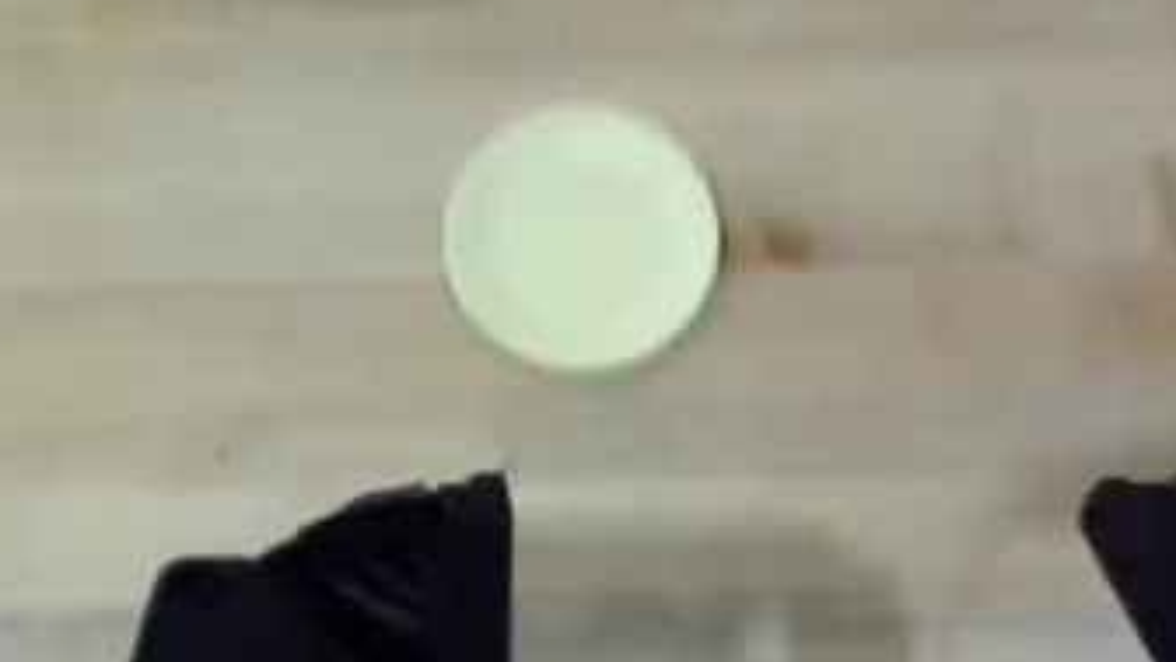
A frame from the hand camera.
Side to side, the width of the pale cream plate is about 0.12m.
